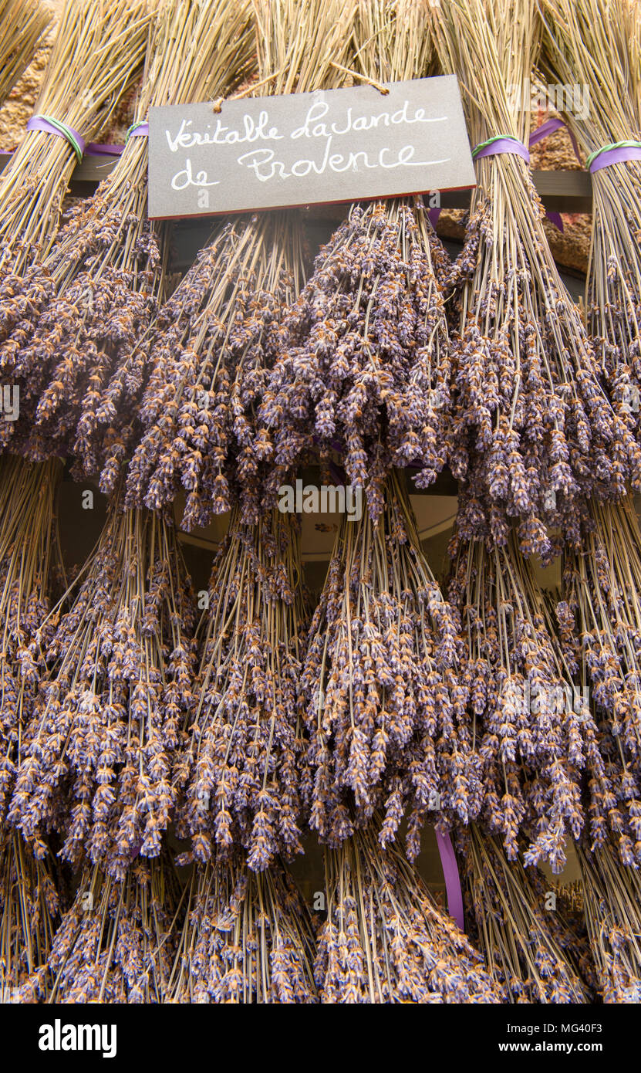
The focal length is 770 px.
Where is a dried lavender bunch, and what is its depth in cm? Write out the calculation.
Pixel: (112, 699)
Edge pixels: (76, 861), (147, 513)
Span in the image = sqrt((147 - 76)^2 + (861 - 513)^2) = 355 px
Physical span: about 24.7 cm
Depth = focal length * physical span / span in the image = 770 * 24.7 / 355 = 53.6 cm
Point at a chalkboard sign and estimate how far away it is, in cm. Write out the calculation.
Pixel: (307, 149)
Edge pixels: (149, 165), (464, 130)
Span in the image = sqrt((464 - 149)^2 + (165 - 130)^2) = 317 px
Physical span: about 23.6 cm
Depth = focal length * physical span / span in the image = 770 * 23.6 / 317 = 57.3 cm
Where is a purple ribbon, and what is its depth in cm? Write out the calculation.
Pixel: (451, 879)
Edge pixels: (440, 831), (461, 930)
Span in the image = sqrt((461 - 440)^2 + (930 - 831)^2) = 101 px
Physical span: about 7.2 cm
Depth = focal length * physical span / span in the image = 770 * 7.2 / 101 = 54.9 cm
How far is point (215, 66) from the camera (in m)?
0.648
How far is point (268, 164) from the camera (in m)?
0.568
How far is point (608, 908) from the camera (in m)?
0.528
